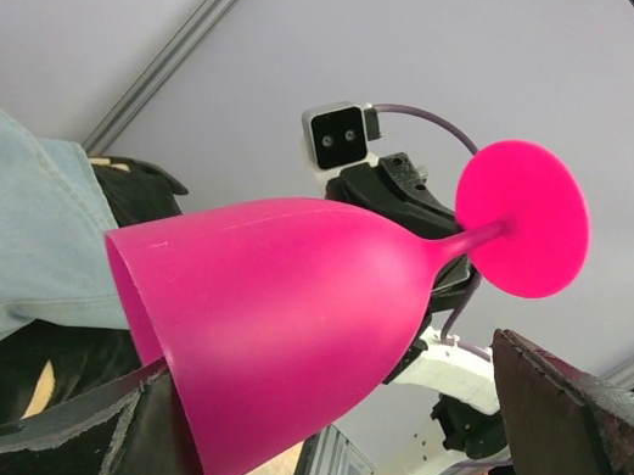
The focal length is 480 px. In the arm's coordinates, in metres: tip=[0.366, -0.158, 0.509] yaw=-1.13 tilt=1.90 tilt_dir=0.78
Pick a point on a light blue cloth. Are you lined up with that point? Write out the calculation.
Light blue cloth: at (23, 217)
Going straight down, the gripper lands at: (359, 339)
Offset right in the image ≈ -0.205 m
Offset up in the image ≈ 0.298 m
Image right, in the arm's axes = (cos(yaw), sin(yaw)) = (cos(-1.13), sin(-1.13)) = (0.427, -0.904)
Image up, in the arm's axes = (-sin(yaw), cos(yaw)) = (0.904, 0.427)
Move = offset right × image right + offset up × image up = -0.205 × (0.427, -0.904) + 0.298 × (0.904, 0.427) = (0.182, 0.313) m
Target = tip + move = (0.366, -0.158) + (0.182, 0.313) = (0.548, 0.155) m
Distance to move = √(0.182² + 0.313²) = 0.362 m
Lined up (within 0.02 m)? 0.362 ≥ 0.02, so no
